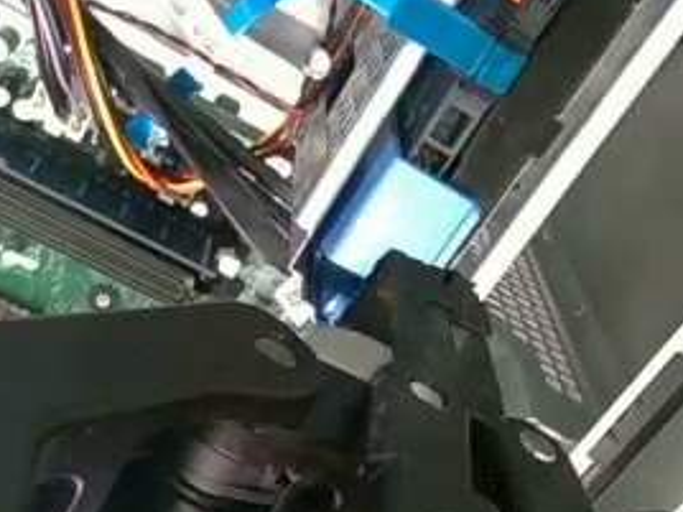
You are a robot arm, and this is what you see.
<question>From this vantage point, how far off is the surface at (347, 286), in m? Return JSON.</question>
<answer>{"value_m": 0.220}</answer>
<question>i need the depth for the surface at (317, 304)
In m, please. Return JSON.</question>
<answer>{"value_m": 0.223}</answer>
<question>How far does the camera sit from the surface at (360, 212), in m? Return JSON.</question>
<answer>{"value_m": 0.213}</answer>
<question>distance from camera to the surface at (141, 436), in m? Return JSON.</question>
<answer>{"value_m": 0.099}</answer>
